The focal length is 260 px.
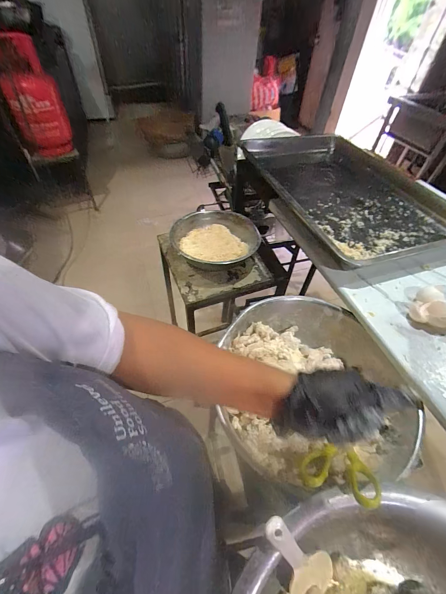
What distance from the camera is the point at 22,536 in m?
0.136

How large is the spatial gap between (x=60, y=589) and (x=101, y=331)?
181 mm

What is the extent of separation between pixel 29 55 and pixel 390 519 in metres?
2.268

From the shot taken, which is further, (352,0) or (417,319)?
(352,0)

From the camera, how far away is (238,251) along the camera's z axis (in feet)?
2.468

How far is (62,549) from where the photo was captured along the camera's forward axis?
0.473 feet

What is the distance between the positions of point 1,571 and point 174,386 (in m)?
0.181

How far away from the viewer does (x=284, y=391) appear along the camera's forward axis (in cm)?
27.2

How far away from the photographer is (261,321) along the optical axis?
504 millimetres

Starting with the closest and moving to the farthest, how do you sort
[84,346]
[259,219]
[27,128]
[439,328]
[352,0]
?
[84,346], [439,328], [259,219], [27,128], [352,0]

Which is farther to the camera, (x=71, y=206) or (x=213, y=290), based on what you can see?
(x=71, y=206)

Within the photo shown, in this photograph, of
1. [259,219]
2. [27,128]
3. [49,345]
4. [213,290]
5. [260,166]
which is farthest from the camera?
[27,128]

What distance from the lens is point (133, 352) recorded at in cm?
29.8

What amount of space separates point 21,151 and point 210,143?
5.085 ft

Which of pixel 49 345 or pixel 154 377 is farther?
pixel 154 377

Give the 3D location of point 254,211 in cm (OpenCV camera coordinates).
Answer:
(15.8, -42.3, 130.5)

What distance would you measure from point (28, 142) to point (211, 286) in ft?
6.334

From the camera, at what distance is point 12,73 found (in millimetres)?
1467

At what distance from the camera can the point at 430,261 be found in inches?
22.31

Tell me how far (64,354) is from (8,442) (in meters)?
0.093

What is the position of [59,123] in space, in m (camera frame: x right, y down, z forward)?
(-1.045, -1.106, 1.682)

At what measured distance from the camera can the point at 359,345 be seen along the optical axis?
52.6cm

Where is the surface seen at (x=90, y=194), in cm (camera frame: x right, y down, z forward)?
(-108.4, -83.9, 215.2)
